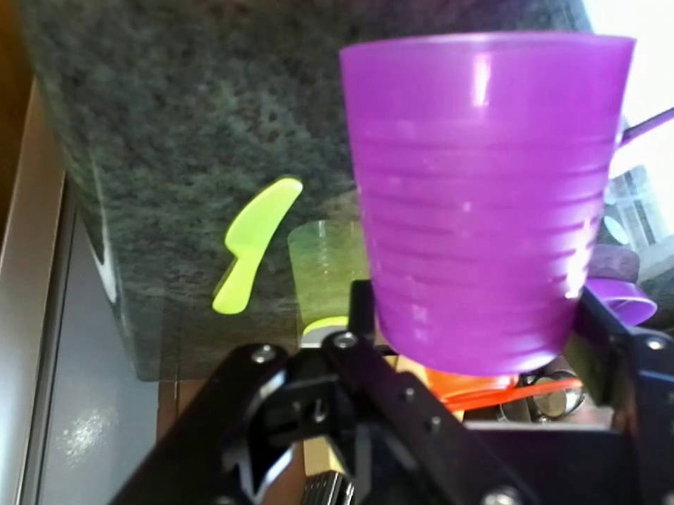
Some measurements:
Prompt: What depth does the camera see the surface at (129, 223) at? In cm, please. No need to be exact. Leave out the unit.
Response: 26

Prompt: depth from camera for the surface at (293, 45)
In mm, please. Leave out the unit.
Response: 164

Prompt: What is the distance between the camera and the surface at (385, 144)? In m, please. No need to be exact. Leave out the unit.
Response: 0.12

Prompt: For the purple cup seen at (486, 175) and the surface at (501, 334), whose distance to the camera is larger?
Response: surface at (501, 334)

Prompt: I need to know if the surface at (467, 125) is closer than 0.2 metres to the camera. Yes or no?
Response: yes

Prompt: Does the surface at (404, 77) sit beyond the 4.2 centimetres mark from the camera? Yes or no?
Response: yes

